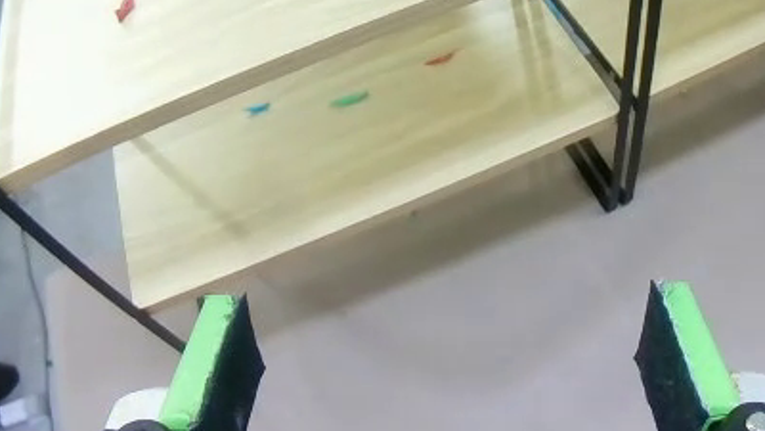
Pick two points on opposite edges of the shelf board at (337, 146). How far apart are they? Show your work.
Physical span: about 39.0 cm
Opposite edges: (125, 232), (576, 51)
Span in the image = sqrt((576 - 125)^2 + (232 - 51)^2) = 486 px
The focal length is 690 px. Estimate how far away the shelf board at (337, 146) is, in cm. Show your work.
Depth = focal length * physical span / span in the image = 690 * 39.0 / 486 = 55.4 cm
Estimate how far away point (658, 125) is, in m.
0.69
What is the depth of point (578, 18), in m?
0.57
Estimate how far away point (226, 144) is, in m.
0.55
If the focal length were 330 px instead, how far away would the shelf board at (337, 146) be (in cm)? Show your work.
Depth = focal length * physical span / span in the image = 330 * 39.0 / 486 = 26.5 cm
